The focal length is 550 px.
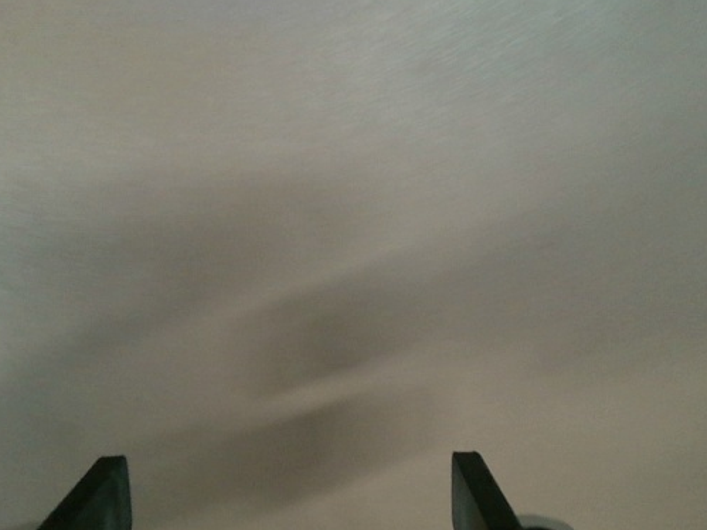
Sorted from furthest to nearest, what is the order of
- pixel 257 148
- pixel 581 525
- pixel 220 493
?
1. pixel 581 525
2. pixel 220 493
3. pixel 257 148

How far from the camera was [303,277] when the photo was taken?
199mm

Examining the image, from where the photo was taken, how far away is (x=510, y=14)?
0.619ft

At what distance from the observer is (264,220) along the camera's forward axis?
193mm

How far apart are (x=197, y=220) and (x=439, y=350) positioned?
0.102 metres

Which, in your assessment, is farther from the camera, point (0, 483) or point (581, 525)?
point (581, 525)

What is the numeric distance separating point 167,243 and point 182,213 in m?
0.012

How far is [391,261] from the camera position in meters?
0.202

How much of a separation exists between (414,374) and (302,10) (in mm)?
137

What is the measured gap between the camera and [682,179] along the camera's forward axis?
8.19 inches

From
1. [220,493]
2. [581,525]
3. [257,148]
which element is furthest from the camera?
[581,525]

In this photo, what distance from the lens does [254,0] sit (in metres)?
0.178

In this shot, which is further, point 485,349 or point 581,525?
point 581,525

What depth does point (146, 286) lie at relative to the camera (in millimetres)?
193

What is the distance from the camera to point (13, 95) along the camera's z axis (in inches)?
6.90

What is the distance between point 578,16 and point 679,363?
0.140m

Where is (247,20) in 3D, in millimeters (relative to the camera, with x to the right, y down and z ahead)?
(-35, -81, 179)

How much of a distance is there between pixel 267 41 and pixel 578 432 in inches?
7.54

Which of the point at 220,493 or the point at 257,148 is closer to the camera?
the point at 257,148

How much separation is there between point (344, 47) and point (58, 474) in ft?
0.624

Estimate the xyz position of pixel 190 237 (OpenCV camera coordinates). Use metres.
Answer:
(-0.058, -0.010, 0.192)

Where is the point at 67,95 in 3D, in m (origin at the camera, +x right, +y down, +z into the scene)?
(-0.096, -0.057, 0.177)

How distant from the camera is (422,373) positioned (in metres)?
0.212
